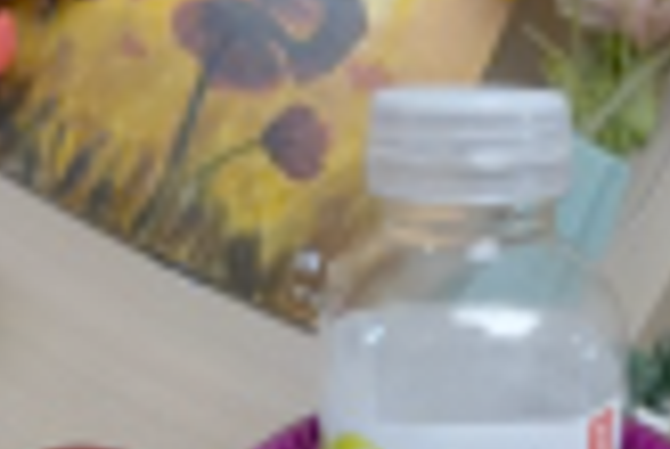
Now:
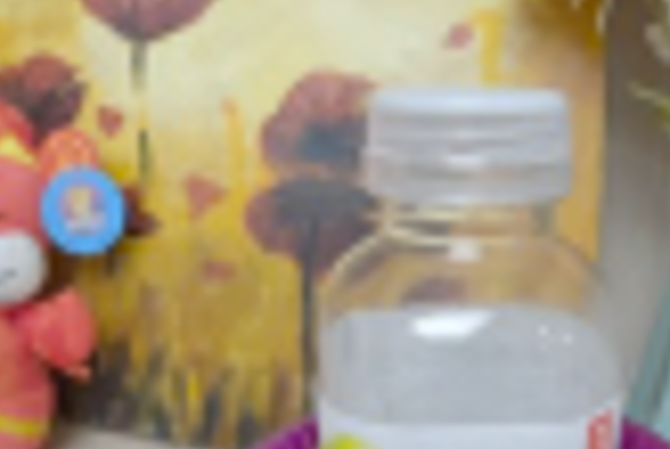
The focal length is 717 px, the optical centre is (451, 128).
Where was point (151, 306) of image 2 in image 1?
[63, 59]
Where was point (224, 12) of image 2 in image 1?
out of view
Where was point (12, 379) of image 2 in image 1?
out of view
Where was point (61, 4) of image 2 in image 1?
out of view
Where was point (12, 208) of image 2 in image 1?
out of view
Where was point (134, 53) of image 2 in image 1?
out of view
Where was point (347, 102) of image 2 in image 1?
out of view
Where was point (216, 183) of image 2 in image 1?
out of view
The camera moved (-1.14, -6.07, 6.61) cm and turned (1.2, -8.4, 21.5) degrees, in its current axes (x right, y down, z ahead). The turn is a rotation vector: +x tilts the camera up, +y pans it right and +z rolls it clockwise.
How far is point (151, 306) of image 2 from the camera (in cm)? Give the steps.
Match in image 1: (63, 59)
Lens distortion: too large to triangulate
Depth by eye: about 40.8 cm
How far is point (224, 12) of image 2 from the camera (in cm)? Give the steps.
Match in image 1: out of view, so can't triangulate
Depth by eye: about 42.7 cm
